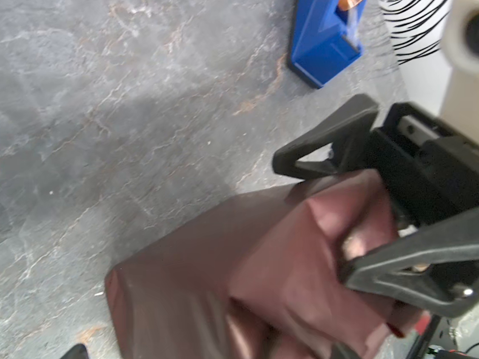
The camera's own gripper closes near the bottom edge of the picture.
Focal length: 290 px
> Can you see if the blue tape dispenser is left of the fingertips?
no
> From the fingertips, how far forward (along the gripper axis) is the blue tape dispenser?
Roughly 303 mm ahead of the tips.
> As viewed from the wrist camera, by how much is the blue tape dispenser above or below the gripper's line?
Roughly 103 mm up.
